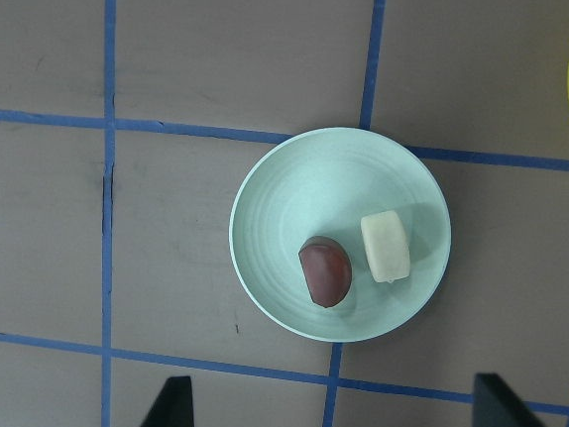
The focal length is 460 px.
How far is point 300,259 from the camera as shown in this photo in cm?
41.1

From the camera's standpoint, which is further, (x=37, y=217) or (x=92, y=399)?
(x=92, y=399)

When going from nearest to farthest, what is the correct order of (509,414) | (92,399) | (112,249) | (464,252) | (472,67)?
(509,414), (472,67), (464,252), (112,249), (92,399)

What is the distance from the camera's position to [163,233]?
46.0 cm

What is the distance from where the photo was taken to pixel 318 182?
431 mm

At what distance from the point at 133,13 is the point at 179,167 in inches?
5.75

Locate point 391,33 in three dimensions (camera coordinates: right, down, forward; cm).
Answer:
(9.4, -15.9, 40.2)

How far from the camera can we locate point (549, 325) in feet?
1.42

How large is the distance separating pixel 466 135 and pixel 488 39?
8.3cm

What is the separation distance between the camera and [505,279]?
16.88 inches

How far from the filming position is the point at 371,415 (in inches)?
18.47

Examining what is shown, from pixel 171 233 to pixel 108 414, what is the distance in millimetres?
222

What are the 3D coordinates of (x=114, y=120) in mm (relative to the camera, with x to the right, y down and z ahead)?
(-163, -89, 445)

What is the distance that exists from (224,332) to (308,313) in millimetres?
93

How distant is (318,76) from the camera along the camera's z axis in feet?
1.36

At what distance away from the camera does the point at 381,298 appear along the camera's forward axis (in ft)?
1.44

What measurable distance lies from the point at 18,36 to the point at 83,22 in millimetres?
68

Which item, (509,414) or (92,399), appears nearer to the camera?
(509,414)

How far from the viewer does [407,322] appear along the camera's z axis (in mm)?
448

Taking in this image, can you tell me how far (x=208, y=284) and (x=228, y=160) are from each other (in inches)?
4.99

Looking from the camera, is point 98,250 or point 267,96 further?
point 98,250

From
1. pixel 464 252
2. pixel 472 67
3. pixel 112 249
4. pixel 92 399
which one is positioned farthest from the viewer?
pixel 92 399

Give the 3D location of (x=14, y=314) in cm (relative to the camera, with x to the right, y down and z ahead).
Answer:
(-28.9, 10.8, 49.6)
